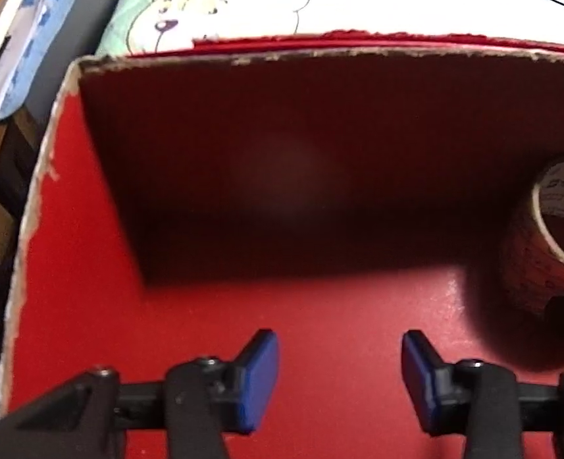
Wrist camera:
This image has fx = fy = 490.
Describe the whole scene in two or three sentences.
The camera looks down into an open red box with worn, pale edges, and much of its far side is in shadow. A hollow, pale cylinder, like a cardboard tube or a roll of tape, is inside at the right, partly cut off by the edge of the photo. Two dark gripper fingers with blue pads reach in from the bottom, and part of a cartoon animal face shows on something beyond the box.
Judging from the image, how far is the point seen at x=217, y=1 from point x=514, y=171? Use m.
0.300
Which is nearest the camera out of point x=205, y=442 and point x=122, y=118?
point x=205, y=442
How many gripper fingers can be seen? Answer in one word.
Two
Estimate the distance from the camera to point x=122, y=149. Use m.
0.217
I need to know which is nearer the camera, the point seen at x=217, y=1 or point x=529, y=190.
point x=529, y=190
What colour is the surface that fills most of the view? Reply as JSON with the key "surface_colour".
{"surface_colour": "red"}
